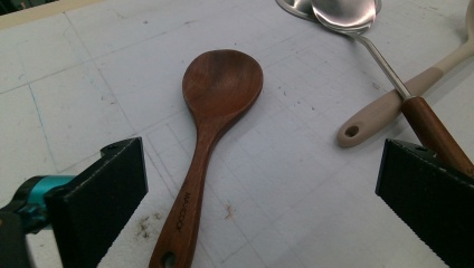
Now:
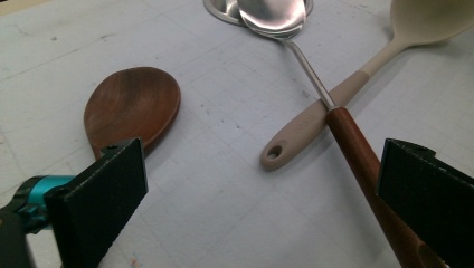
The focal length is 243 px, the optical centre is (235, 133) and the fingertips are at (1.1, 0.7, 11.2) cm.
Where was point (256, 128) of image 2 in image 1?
[330, 111]
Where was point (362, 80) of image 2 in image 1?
[436, 76]
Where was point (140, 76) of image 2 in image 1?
[226, 57]
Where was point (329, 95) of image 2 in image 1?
[404, 86]
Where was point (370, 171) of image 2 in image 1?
[449, 153]
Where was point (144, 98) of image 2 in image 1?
[229, 76]
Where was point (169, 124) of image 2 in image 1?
[254, 99]
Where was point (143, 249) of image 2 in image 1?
[236, 199]
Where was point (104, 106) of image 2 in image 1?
[197, 80]
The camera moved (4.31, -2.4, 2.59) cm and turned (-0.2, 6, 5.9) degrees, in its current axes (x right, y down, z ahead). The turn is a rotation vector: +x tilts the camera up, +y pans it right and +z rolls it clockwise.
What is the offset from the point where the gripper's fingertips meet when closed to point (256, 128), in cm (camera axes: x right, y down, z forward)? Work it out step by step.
Same point in image 1: (330, 111)
Lens distortion: small
Corrected for the turn = (330, 111) rotated by (0.2, -6, -5.9) degrees = (299, 103)
Disparity in x = 299 - 256 = 43 px
Pixels from centre = 299 - 235 = 64 px
Depth = (focal length * move right - pixels from centre * move ahead) / disparity = (243 * 4.31 - 64 * 2.59) / 43 = (1047.33 - 165.76) / 43 = 881.57 / 43 = 20.5 cm
Right of the camera = (x - centre x) * depth / focal length = (256 - 235) * 20.5 / 243 = 1.8 cm
Down from the camera = (y - centre y) * depth / focal length = (128 - 133) * 20.5 / 243 = -0.4 cm
Offset = (right, down, depth) - fingertips = (1.8, -0.4, 20.5) - (1.1, 0.7, 11.2) = (0.7, -1.1, 9.3) cm
Between the fingers? no
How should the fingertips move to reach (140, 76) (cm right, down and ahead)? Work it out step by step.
Same point in image 1: (226, 57)
Lens distortion: small
Corrected for the turn = (226, 57) rotated by (0.2, -6, -5.9) degrees = (192, 58)
Disparity in x = 192 - 140 = 52 px
Pixels from centre = 192 - 235 = -43 px
Depth = (focal length * move right - pixels from centre * move ahead) / disparity = (243 * 4.31 - (-43) * 2.59) / 52 = (1047.33 - (-111.37)) / 52 = 1158.7 / 52 = 22.3 cm
Right of the camera = (x - centre x) * depth / focal length = (140 - 235) * 22.3 / 243 = -8.7 cm
Down from the camera = (y - centre y) * depth / focal length = (76 - 133) * 22.3 / 243 = -5.2 cm
Offset = (right, down, depth) - fingertips = (-8.7, -5.2, 22.3) - (1.1, 0.7, 11.2) = (-9.8, -5.9, 11.1) cm
Between the fingers? no
